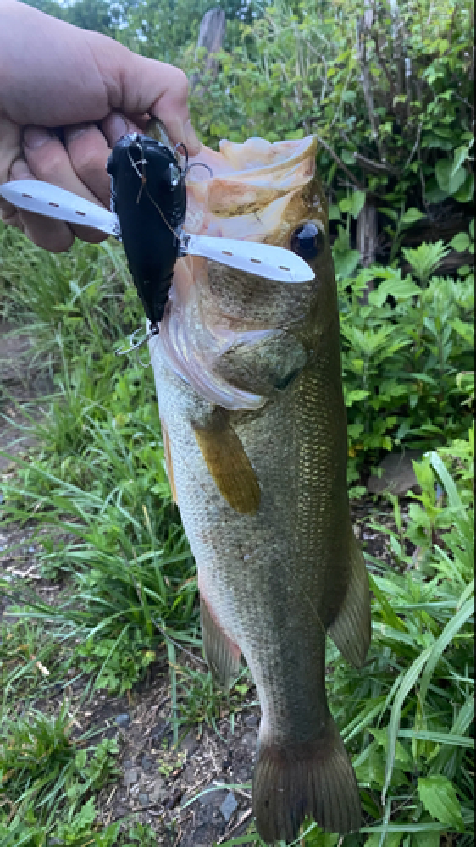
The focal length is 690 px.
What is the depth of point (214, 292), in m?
0.397
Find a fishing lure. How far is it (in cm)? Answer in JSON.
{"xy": [149, 215], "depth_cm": 30.8}
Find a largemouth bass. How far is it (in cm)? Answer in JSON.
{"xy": [268, 473], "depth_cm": 41.8}
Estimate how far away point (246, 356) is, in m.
0.400
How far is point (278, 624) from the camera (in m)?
0.455
